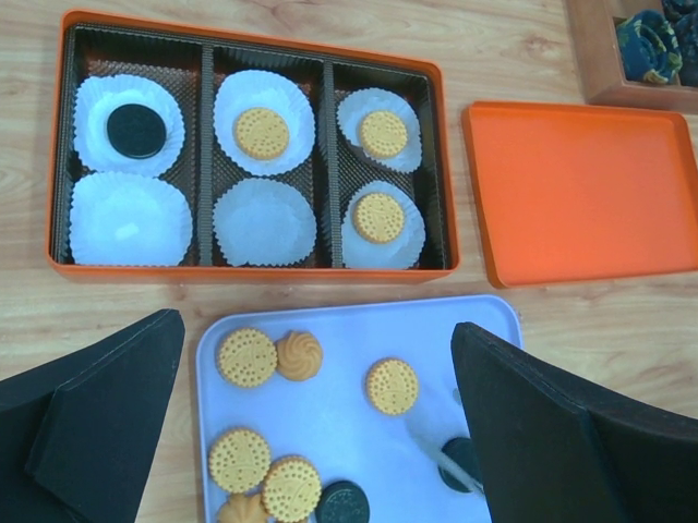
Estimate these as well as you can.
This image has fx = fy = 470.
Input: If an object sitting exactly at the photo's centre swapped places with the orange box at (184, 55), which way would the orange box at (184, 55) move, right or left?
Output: right
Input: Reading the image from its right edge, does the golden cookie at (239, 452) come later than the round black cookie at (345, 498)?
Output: yes
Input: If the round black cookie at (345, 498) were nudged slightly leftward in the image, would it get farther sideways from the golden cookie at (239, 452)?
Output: no
